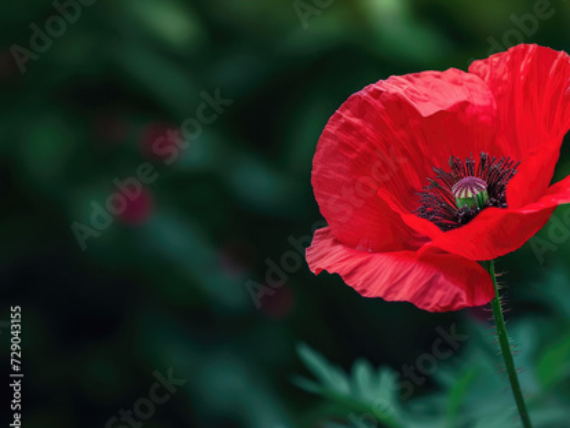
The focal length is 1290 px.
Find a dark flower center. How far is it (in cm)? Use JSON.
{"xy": [466, 190], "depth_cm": 31.4}
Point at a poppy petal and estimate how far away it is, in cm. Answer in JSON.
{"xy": [534, 215], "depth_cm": 29.1}
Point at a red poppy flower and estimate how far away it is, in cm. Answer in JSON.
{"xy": [450, 175], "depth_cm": 33.1}
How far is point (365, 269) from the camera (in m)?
0.30
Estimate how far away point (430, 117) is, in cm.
32.8
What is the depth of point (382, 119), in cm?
32.5
